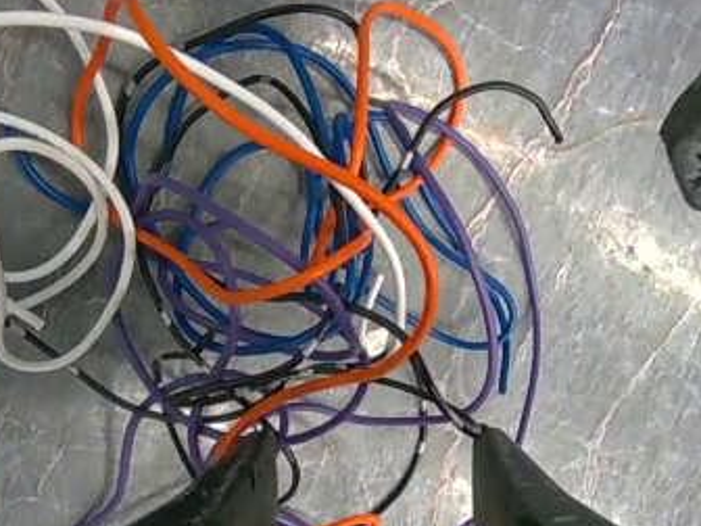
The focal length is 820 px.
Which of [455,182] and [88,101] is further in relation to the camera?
[455,182]

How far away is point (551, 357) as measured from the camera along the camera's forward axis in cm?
20.9

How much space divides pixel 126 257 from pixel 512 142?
0.294ft

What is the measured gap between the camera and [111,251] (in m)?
0.163

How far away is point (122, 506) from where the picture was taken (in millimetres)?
177

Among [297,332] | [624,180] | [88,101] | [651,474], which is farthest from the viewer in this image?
[651,474]

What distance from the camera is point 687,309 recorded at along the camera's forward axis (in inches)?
8.71

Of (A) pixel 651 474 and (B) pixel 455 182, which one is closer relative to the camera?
(B) pixel 455 182

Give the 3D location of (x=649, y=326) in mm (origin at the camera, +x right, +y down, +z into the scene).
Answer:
(81, 17, 218)

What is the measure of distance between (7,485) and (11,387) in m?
0.022

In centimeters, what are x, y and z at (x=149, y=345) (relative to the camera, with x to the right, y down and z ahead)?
(-4.2, 1.7, 17.1)

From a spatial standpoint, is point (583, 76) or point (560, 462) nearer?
point (583, 76)

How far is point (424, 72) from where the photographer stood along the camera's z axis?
6.99 inches

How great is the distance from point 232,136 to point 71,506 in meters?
0.085

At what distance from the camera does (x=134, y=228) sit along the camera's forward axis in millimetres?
153

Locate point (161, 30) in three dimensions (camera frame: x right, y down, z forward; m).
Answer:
(-0.035, -0.043, 0.157)

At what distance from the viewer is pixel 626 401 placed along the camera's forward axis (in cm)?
22.2

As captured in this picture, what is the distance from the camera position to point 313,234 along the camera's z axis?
0.571 ft

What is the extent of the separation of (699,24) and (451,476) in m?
0.127

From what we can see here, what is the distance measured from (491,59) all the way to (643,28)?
0.134 feet

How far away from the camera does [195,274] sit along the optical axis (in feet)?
0.490

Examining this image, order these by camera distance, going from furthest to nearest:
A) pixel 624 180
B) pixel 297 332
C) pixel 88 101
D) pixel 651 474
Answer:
pixel 651 474 > pixel 624 180 > pixel 297 332 > pixel 88 101

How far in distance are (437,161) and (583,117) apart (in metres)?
0.040
